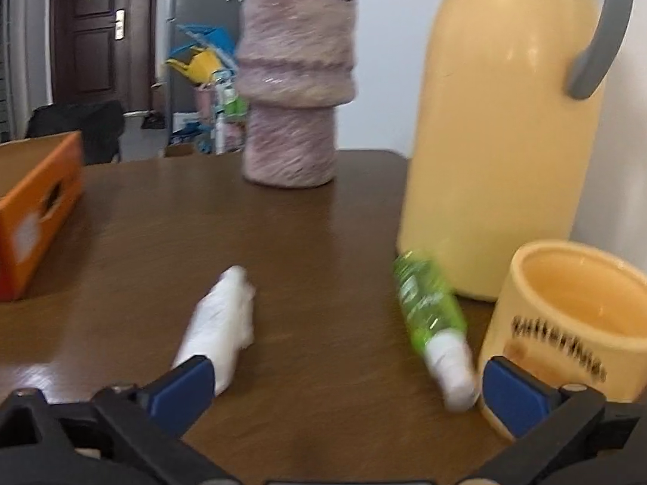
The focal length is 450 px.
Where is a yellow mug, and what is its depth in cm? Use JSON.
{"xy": [560, 330], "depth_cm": 17.2}
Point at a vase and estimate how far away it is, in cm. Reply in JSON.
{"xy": [298, 12], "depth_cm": 38.0}
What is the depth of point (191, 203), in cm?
43.0
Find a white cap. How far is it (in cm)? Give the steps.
Pixel: (447, 354)
Edge pixels: (434, 377), (471, 364)
Size in pixels = √((471 - 434)² + (377 - 364)²) = 39 px
Physical size ≈ 2.1 cm
Depth = focal length × physical size / size in pixels = 450 × 2.1 / 39 = 24.2 cm
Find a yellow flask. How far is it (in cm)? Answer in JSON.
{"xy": [520, 55], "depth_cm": 23.8}
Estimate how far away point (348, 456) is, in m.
0.194
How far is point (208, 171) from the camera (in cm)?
51.3
